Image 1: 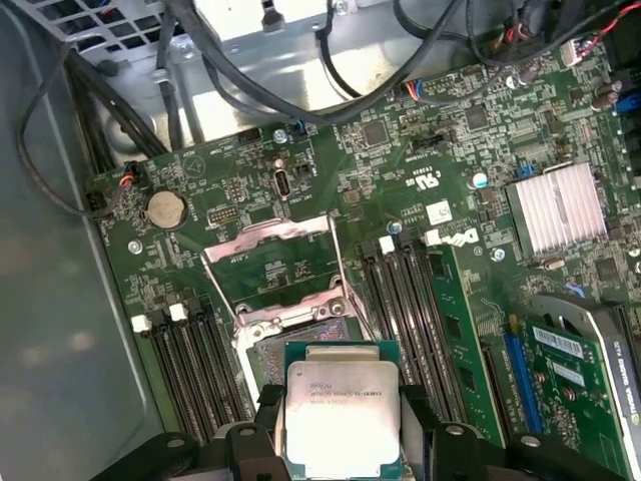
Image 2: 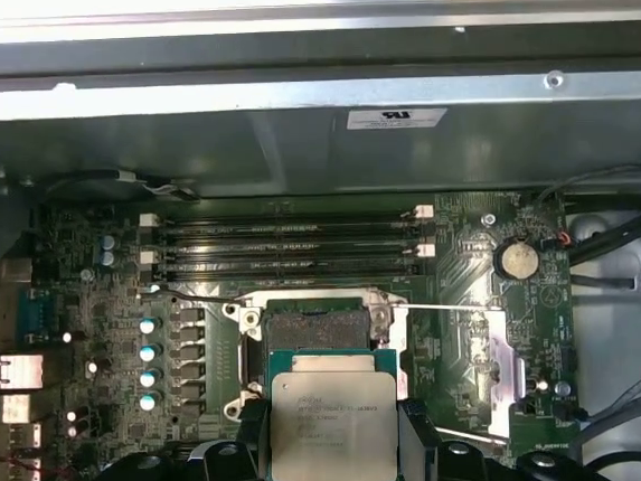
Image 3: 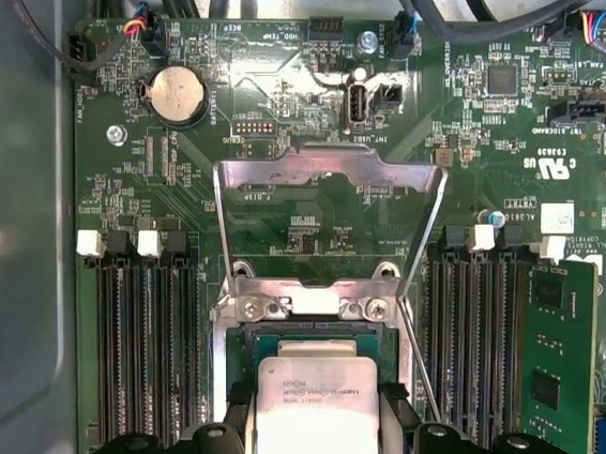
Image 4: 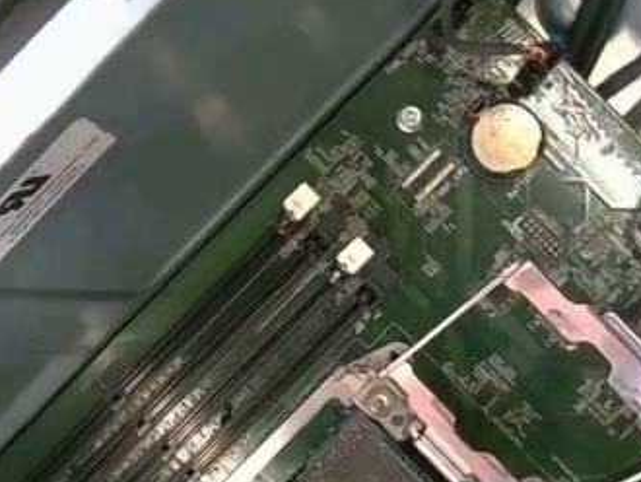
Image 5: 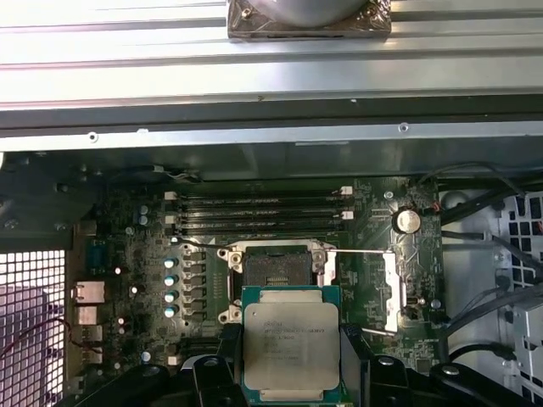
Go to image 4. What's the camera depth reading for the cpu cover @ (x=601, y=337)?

The z-distance from the camera to the cpu cover @ (x=601, y=337) is 21.9 cm.

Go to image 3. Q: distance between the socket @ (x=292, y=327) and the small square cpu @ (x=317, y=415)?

The segment joining the socket @ (x=292, y=327) and the small square cpu @ (x=317, y=415) has a length of 3.2 cm.

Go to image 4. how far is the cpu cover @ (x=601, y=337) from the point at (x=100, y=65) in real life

A straight line from the point at (x=100, y=65) to the cpu cover @ (x=601, y=337) would be 17.8 cm long.

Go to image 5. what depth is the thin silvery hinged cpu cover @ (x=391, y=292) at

The thin silvery hinged cpu cover @ (x=391, y=292) appears at a camera distance of 24.3 cm.

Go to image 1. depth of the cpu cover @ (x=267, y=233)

The depth of the cpu cover @ (x=267, y=233) is 22.1 cm.

